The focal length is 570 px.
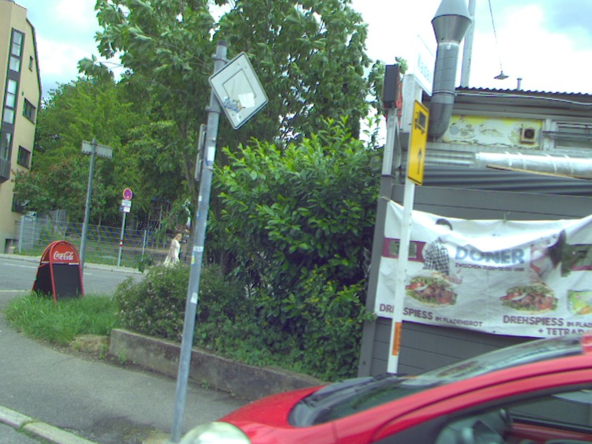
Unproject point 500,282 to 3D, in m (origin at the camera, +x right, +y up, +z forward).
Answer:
(1.60, -0.46, 4.51)

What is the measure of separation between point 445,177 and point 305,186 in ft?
4.77

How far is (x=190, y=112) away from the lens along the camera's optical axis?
831 centimetres

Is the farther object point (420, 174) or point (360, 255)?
point (360, 255)

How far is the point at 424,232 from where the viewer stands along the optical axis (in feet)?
15.8

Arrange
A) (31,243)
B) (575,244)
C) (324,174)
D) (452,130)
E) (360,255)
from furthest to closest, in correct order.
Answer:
(31,243) > (452,130) > (360,255) > (324,174) > (575,244)

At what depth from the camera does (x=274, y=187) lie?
597cm

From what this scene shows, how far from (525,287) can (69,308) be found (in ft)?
19.3

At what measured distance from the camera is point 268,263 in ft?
21.2

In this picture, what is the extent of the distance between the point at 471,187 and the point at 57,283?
584 centimetres

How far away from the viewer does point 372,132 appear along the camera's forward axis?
5958 millimetres

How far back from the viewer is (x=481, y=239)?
185 inches

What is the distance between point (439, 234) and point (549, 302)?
967 mm

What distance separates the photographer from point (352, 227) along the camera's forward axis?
220 inches

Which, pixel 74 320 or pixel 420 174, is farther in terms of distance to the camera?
pixel 74 320

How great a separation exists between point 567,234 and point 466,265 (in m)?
0.74

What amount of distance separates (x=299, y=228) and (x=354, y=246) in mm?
599

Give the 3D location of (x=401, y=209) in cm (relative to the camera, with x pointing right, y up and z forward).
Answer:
(91, 10, 499)

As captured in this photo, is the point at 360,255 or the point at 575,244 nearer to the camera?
the point at 575,244

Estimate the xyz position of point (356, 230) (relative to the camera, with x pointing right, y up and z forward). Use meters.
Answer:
(0.57, -0.09, 5.50)

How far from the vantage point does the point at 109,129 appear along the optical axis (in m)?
34.4

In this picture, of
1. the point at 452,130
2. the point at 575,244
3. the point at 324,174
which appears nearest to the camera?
the point at 575,244

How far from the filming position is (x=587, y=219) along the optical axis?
4.32 m
